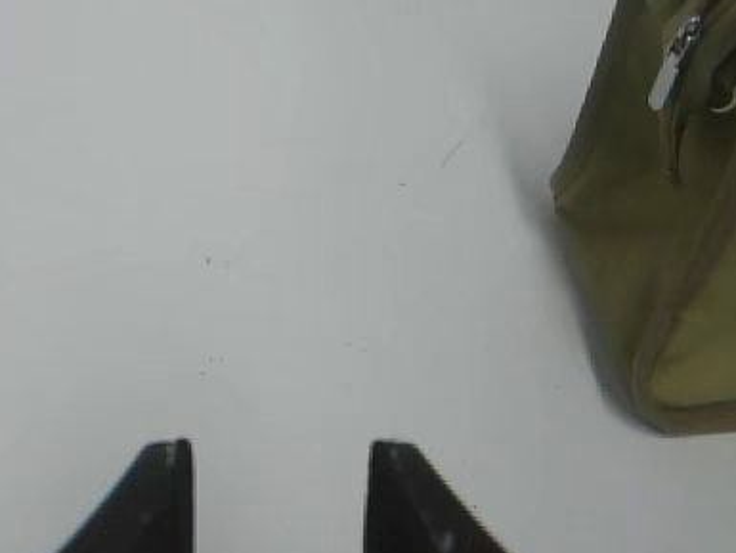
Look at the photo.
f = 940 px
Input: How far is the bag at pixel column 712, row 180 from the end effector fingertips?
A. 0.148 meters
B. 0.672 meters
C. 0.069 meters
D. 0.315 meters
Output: D.
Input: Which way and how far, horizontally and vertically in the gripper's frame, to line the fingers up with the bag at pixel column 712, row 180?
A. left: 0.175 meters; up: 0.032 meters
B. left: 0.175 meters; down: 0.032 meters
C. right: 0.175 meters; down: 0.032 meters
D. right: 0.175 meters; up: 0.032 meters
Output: C.
